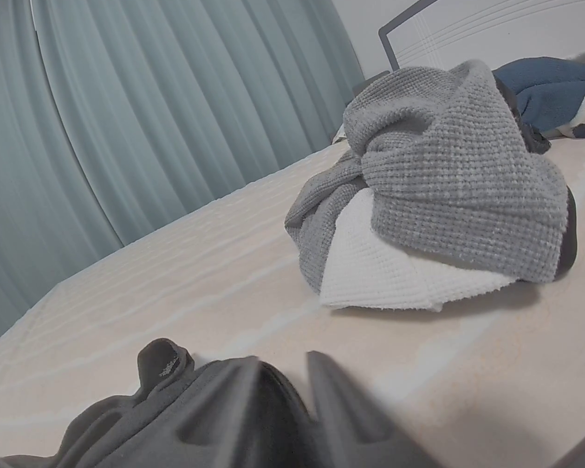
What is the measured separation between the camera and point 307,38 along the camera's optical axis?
1146 mm

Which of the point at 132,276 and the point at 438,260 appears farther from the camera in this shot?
the point at 132,276

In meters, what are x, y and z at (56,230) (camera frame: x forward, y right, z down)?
(1.034, -1.386, -0.014)

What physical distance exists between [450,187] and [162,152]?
4.367 ft

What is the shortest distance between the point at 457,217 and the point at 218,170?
1.264 metres

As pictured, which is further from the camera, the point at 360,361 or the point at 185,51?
the point at 185,51

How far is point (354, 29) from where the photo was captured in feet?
3.622

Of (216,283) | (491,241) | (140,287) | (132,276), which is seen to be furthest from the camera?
(132,276)

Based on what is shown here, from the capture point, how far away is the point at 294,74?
3.929ft

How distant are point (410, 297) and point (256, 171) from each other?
1.257m

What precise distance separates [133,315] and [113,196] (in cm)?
119.0

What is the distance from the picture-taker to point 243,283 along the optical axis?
0.223 metres

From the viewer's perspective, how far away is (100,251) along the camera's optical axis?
1.136m

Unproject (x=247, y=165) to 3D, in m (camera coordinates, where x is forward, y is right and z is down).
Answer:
(1.253, -0.239, -0.371)

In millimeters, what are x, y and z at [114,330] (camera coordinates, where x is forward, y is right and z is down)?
(224, -203, 113)

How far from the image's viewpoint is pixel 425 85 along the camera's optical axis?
0.487 ft

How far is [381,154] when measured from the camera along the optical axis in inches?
4.17

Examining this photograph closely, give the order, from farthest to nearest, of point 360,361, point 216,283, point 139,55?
point 139,55, point 216,283, point 360,361

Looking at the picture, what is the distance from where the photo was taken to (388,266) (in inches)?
4.34

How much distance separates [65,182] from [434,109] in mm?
1622

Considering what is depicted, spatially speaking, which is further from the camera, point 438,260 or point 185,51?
point 185,51

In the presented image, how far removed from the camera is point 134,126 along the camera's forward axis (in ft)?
3.390

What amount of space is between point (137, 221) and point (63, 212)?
48.4cm
